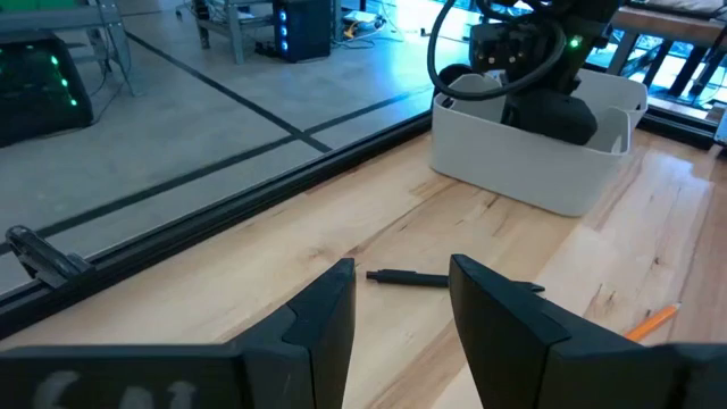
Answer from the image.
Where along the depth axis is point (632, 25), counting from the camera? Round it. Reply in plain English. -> It's about 150 centimeters away.
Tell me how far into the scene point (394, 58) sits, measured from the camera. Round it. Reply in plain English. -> Maybe 339 centimeters.
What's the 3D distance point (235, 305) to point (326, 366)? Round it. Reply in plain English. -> Best guess: 23 centimeters.
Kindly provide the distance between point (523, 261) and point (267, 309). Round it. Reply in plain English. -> Around 22 centimeters, point to point.
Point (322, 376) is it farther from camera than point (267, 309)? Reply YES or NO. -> NO
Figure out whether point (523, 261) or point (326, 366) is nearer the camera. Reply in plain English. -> I'd say point (326, 366).
